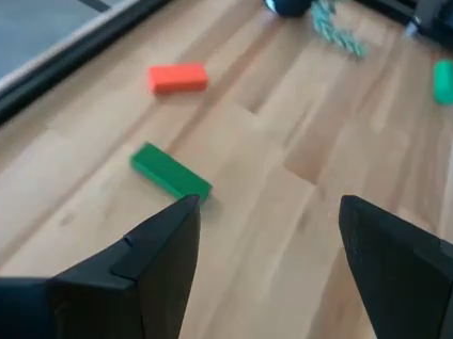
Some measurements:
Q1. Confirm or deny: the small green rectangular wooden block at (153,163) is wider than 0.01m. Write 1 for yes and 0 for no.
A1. 1

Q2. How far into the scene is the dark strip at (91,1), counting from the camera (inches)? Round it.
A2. That's 69in.

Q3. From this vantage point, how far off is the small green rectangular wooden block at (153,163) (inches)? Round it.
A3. That's 12in.

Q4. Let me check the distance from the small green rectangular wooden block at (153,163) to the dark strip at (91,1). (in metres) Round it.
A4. I'd say 1.78m.

